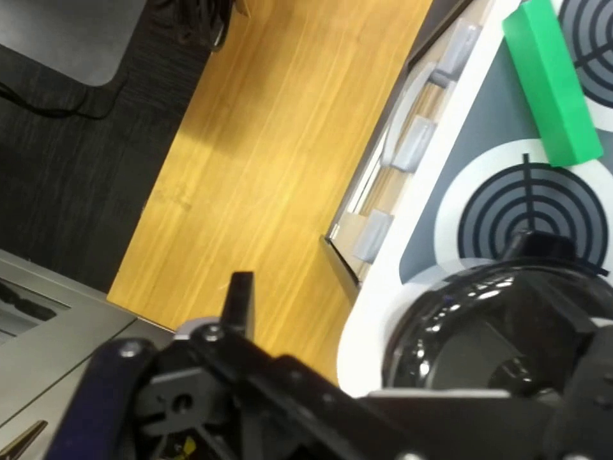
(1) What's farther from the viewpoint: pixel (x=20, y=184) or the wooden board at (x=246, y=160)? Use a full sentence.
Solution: Seen from the camera, of pixel (x=20, y=184) and the wooden board at (x=246, y=160) the further one is pixel (x=20, y=184).
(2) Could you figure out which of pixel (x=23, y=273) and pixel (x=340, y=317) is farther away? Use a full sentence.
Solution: Of pixel (x=23, y=273) and pixel (x=340, y=317), the one farther from the camera is pixel (x=23, y=273).
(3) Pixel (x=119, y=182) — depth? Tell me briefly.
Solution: The z-distance from the camera to pixel (x=119, y=182) is 47.3 in.
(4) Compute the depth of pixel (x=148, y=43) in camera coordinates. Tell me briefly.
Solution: Pixel (x=148, y=43) sits 45.9 in from the camera.
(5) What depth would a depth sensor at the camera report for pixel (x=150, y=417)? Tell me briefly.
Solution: The scene depth at pixel (x=150, y=417) is 4.2 in.
